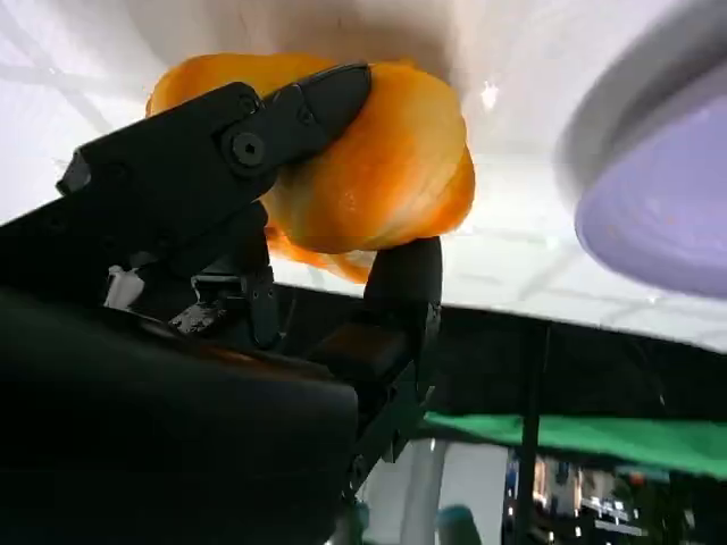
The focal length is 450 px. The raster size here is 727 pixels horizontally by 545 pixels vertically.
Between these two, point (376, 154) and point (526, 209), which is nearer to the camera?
point (376, 154)

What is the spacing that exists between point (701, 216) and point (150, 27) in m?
0.233

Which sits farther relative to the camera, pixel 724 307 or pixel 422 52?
pixel 724 307

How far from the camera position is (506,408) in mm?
735

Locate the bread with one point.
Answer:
(379, 169)

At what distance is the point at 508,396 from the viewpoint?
0.735 m

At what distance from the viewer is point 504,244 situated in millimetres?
276

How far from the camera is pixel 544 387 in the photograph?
0.741 m

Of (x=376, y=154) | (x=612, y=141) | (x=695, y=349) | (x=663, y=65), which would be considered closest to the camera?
(x=376, y=154)

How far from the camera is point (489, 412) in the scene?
2.423ft

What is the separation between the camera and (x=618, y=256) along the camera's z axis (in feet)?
0.689

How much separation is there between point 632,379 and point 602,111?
71.3 cm

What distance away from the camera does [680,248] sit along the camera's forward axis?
0.213 metres

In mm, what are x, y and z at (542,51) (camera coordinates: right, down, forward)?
(55, -69, 135)

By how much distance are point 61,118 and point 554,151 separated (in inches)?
9.14

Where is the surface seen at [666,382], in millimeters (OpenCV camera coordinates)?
(496, 173, 722)

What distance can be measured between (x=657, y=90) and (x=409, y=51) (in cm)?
8.0

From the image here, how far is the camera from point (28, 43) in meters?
0.169
